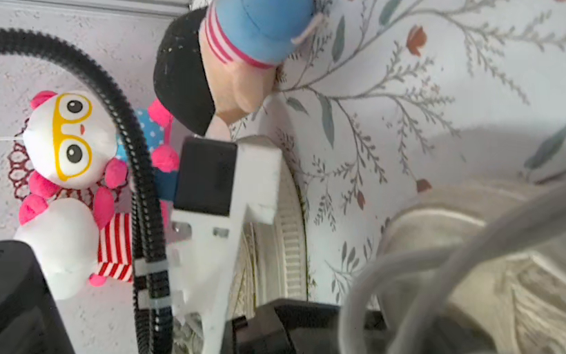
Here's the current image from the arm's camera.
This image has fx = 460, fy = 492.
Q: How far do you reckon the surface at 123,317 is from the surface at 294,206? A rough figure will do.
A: Straight line: 414 millimetres.
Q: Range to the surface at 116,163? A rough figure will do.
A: It's roughly 620 millimetres from the lens.
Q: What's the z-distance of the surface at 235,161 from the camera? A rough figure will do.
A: That's 209 millimetres.
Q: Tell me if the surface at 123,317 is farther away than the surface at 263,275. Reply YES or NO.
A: YES
